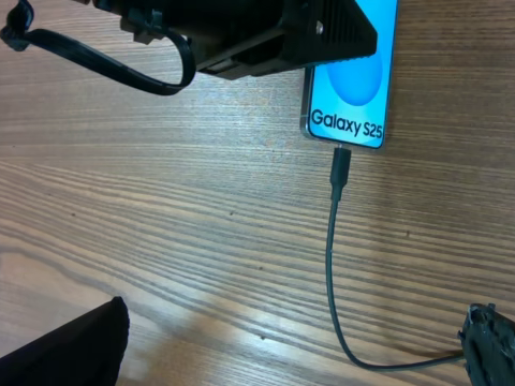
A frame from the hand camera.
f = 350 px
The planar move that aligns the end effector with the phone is 3.1 centimeters to the right and 3.2 centimeters up.
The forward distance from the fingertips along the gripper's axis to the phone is 15.1 centimeters.
